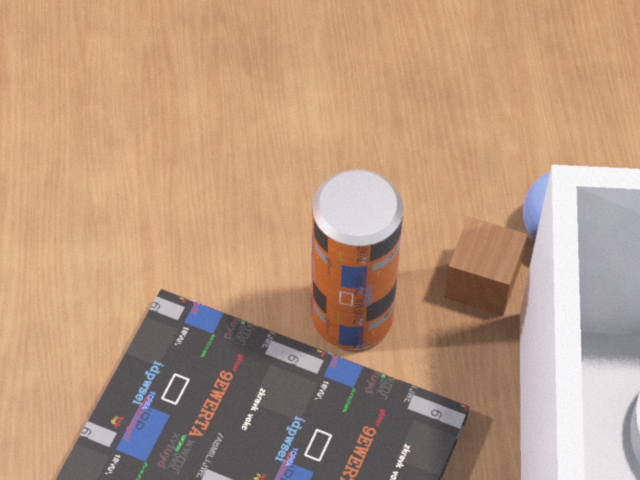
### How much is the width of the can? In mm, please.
51

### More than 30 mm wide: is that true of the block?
yes

